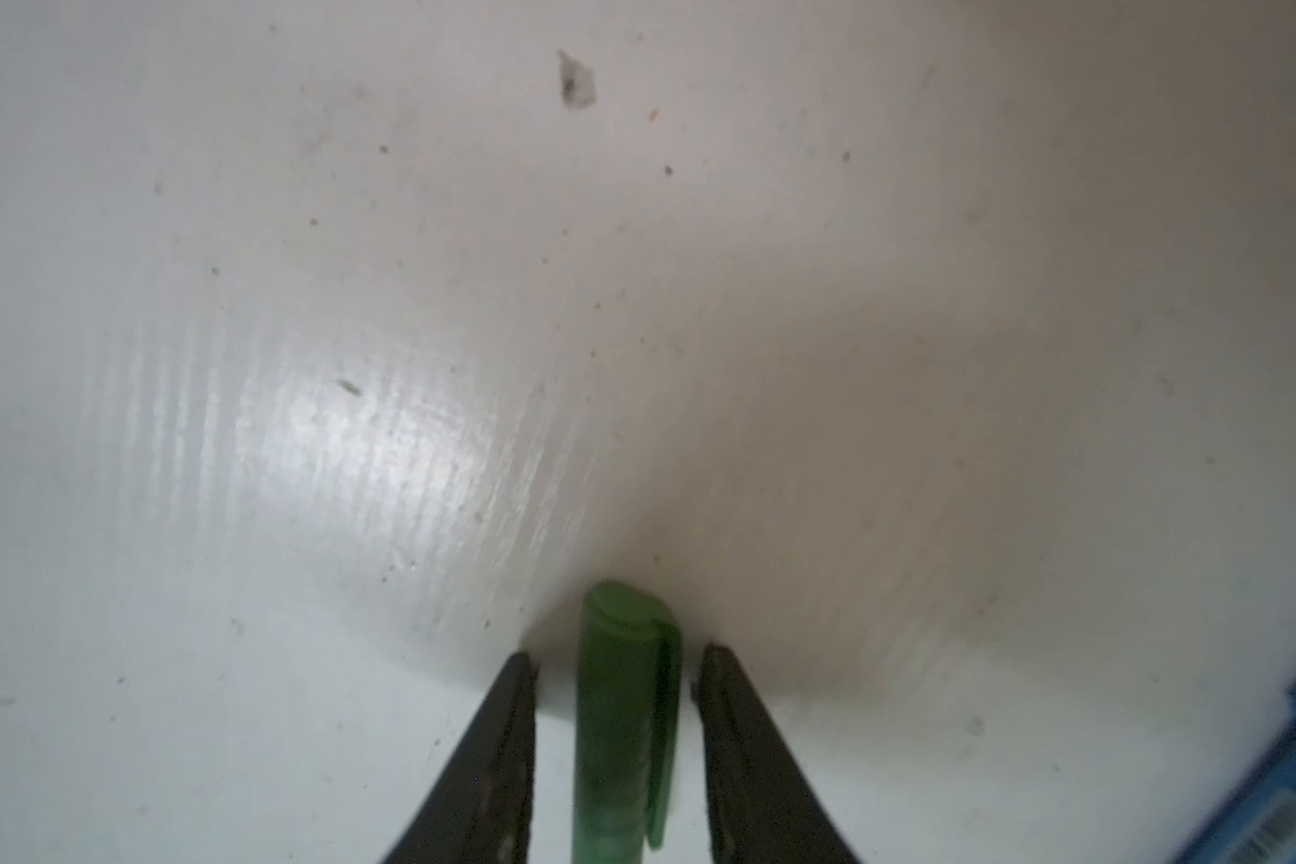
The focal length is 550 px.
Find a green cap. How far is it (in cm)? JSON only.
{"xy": [619, 743], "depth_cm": 9.0}
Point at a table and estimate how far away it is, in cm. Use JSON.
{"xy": [242, 319], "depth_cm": 7.8}
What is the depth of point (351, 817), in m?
0.10
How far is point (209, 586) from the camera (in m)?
0.09
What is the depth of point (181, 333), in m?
0.08
